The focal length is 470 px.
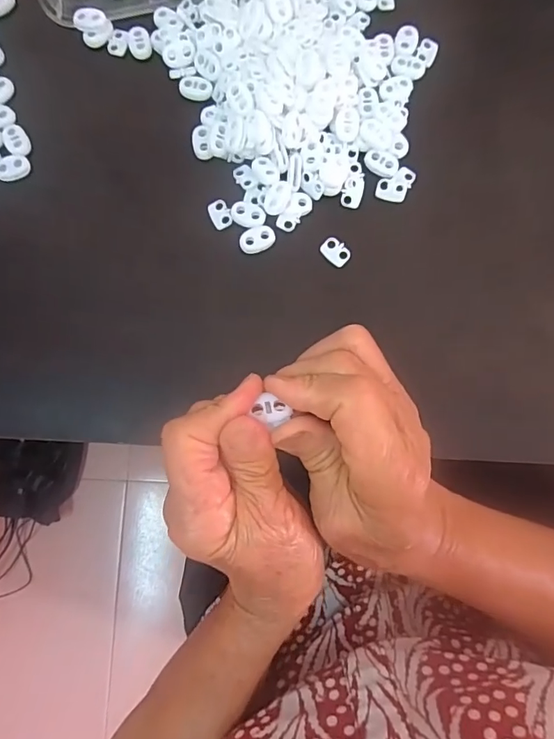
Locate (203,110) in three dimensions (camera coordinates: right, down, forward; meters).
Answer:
(-0.049, -0.172, 0.309)

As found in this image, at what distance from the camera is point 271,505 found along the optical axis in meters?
0.20

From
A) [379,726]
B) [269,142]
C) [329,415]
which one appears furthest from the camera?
[269,142]

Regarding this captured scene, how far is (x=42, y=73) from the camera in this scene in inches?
12.48

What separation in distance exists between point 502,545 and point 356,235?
0.19 m

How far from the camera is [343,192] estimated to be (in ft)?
0.99

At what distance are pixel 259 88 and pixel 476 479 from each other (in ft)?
1.17

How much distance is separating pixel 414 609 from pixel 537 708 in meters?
0.10

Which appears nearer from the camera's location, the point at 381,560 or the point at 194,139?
the point at 381,560

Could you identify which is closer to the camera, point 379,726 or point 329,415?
point 329,415

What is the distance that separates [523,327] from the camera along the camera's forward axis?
29.0 cm

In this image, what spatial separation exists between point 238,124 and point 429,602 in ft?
1.09

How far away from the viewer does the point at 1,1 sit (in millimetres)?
320

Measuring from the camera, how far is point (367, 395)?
0.19 m

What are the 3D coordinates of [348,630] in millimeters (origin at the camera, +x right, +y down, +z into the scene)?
(45, 164, 297)

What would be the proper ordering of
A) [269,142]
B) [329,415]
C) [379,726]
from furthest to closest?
[269,142] → [379,726] → [329,415]

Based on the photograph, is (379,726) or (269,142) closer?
(379,726)

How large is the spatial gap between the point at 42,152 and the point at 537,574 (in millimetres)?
387

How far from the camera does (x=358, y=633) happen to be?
295 mm

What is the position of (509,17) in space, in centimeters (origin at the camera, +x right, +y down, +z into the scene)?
(16.3, -24.7, 33.4)

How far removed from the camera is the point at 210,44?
30.6 cm

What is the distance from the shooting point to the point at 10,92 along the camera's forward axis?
314 mm
